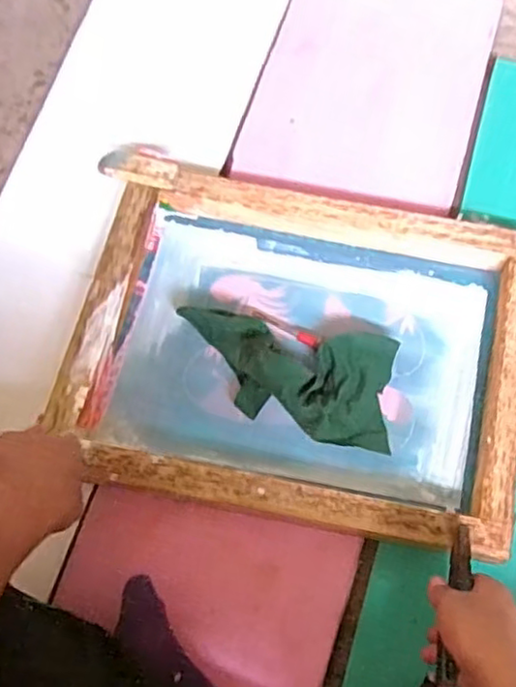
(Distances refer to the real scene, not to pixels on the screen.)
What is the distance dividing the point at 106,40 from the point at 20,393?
46.8 cm

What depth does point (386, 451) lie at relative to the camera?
26.45 inches

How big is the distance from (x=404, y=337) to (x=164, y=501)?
0.32 m

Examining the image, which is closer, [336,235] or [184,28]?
[336,235]

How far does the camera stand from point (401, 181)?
2.714 feet

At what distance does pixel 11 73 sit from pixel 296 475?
63.9 centimetres

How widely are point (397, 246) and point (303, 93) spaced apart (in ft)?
0.83

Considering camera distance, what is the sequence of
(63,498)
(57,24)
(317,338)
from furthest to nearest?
(57,24) > (317,338) > (63,498)

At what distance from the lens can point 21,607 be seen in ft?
1.67

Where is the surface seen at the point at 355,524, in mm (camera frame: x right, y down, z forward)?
(95, 177, 610)

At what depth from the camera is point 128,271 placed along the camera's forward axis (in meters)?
0.74

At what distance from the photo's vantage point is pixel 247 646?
23.32 inches

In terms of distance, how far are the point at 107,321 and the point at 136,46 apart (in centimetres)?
39.2

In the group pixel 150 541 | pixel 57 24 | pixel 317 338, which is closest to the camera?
pixel 150 541

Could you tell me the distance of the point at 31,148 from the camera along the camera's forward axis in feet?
2.77

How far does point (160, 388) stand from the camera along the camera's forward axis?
2.319ft

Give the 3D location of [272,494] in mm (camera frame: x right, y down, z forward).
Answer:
(14, 149, 621)

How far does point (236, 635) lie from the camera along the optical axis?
1.962ft

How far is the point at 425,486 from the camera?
65.3 centimetres

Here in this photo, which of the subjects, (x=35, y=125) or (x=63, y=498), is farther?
(x=35, y=125)

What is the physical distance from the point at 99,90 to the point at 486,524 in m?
0.68

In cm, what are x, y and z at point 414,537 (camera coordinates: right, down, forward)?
(15.1, 18.7, 59.9)

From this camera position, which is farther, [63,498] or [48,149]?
[48,149]
